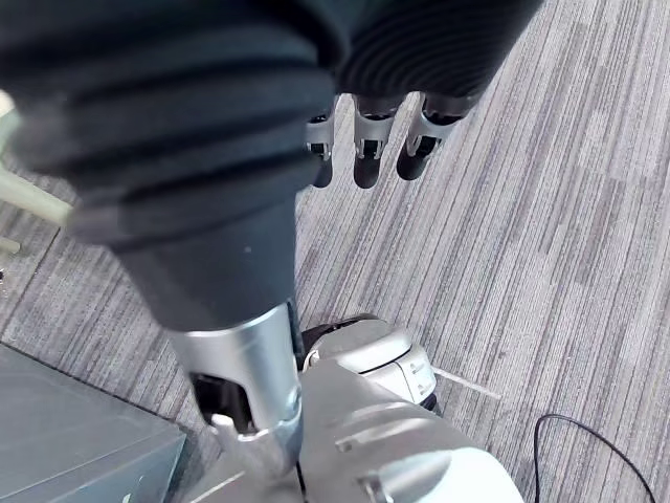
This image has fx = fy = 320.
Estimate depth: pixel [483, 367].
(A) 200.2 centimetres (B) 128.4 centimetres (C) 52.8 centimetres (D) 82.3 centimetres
C
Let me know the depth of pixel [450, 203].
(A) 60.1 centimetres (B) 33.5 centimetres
A
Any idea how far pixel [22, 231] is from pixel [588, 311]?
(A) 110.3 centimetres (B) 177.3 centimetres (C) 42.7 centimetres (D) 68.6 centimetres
A
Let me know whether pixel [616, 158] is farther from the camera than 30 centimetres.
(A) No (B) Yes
B
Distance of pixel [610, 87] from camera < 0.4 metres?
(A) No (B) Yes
A
